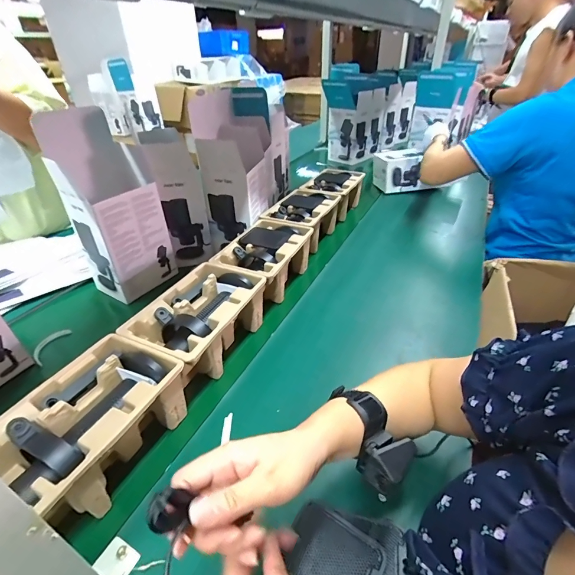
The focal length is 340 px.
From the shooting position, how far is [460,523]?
0.238 m

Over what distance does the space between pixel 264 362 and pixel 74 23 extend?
2146 mm

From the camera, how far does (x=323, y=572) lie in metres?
0.340

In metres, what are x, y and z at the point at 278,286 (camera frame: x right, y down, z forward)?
(-0.019, -0.003, 0.696)

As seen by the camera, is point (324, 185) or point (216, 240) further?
point (324, 185)

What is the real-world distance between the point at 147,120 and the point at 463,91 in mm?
1528

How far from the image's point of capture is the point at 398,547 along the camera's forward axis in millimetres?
354

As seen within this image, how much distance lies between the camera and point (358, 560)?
34.6cm

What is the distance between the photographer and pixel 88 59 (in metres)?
1.918

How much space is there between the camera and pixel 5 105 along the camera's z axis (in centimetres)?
72.7

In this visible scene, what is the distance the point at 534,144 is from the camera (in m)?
0.798

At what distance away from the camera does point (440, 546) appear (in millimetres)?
241

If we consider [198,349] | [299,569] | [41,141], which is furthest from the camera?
[41,141]

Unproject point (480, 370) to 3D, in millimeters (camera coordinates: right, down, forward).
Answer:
(177, 76, 307)

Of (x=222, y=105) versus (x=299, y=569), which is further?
(x=222, y=105)

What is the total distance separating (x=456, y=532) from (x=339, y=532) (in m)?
0.173

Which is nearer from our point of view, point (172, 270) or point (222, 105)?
point (172, 270)

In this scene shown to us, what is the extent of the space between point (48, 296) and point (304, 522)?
70.1 cm

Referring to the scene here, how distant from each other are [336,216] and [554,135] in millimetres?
537

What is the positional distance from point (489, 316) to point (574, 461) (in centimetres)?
58.4

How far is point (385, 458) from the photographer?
299 mm

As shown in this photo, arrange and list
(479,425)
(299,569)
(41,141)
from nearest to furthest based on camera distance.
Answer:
(479,425) → (299,569) → (41,141)

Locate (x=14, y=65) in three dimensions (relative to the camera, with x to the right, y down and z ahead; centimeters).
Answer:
(-66.8, -54.4, 82.1)
